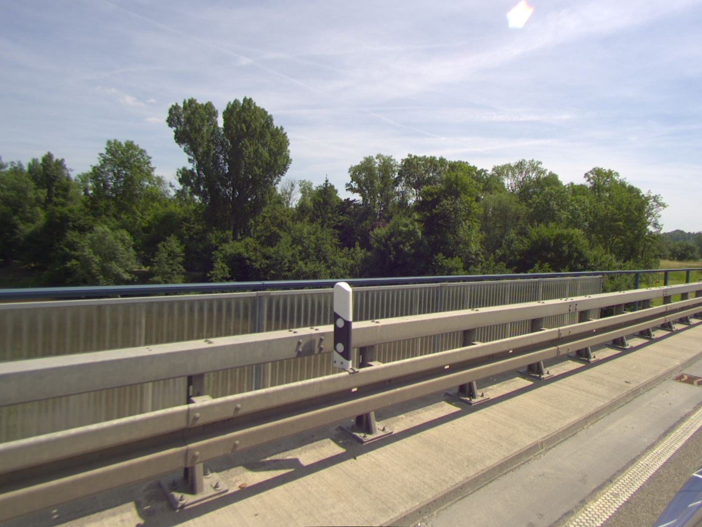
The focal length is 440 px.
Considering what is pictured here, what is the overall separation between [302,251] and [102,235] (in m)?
33.0

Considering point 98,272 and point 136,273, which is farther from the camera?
point 136,273

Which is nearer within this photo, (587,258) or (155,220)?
(587,258)

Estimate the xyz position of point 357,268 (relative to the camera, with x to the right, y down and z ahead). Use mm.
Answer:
(1119, 754, 67022)

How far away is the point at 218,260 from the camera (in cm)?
6677

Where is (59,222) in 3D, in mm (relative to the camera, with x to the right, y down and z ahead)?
(-52300, -7117, 78851)

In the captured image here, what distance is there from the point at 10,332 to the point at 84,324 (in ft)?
1.28

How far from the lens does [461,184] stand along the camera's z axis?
61681 millimetres

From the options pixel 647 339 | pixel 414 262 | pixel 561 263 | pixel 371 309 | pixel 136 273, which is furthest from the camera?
pixel 136 273

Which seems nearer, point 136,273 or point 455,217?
point 455,217

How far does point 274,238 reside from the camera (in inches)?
2896

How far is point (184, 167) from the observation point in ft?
263

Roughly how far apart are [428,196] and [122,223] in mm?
54334

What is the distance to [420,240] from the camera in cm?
6051

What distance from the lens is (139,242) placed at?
78.6m

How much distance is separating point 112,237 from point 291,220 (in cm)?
2937

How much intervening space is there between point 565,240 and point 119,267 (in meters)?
66.4

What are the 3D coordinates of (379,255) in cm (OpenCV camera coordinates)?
(426, -118, 6432)

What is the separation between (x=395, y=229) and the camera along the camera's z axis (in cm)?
6355

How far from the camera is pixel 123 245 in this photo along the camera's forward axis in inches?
2814

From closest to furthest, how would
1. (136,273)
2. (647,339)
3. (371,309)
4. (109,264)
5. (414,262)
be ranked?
1. (371,309)
2. (647,339)
3. (414,262)
4. (109,264)
5. (136,273)

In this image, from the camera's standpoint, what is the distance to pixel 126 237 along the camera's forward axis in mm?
71707

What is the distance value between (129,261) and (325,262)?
32.6 meters
